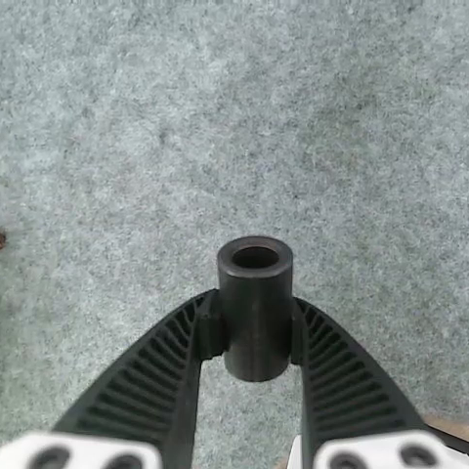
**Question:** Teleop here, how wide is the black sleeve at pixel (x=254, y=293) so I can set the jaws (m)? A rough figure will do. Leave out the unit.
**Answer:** 0.02

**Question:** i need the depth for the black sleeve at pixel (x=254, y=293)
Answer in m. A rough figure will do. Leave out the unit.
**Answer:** 0.11

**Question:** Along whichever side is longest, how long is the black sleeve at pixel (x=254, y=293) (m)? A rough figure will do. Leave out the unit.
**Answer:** 0.04

